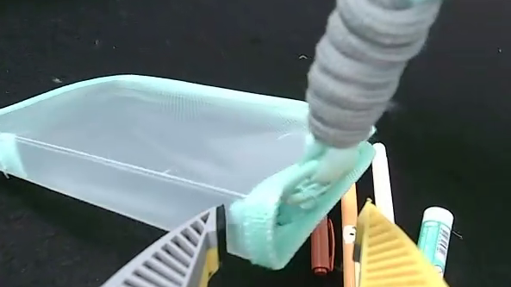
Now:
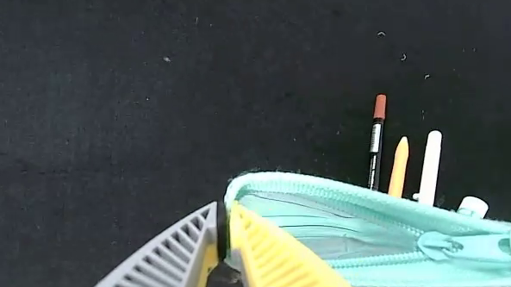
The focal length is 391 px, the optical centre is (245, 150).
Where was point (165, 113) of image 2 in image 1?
hidden
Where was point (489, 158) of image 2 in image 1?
[440, 199]
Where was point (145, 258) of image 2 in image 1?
on the gripper
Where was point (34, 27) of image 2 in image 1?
out of view
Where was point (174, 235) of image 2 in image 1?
on the gripper
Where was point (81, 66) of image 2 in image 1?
out of view
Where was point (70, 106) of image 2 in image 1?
out of view
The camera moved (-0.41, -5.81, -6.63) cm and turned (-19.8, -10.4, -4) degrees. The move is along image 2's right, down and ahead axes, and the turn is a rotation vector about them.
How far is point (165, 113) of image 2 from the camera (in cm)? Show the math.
Same point in image 1: hidden, so can't triangulate
Depth by eye ≈ 33.1 cm
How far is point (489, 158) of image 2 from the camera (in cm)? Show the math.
Same point in image 1: (440, 199)
Lens distortion: small
Corrected for the turn = (440, 199) rotated by (19.8, 10.4, 4) degrees = (542, 78)
Parallax in y = 78 − 158 = -80 px
Pixels from centre = 78 − 150 = -72 px
Depth = (focal length × move down − pixels from centre × move ahead) / parallax = (391 × (-5.81) − (-72) × (-6.63)) / (-80) = (-2271.71 − 477.36) / (-80) = -2749.07 / (-80) = 34.4 cm
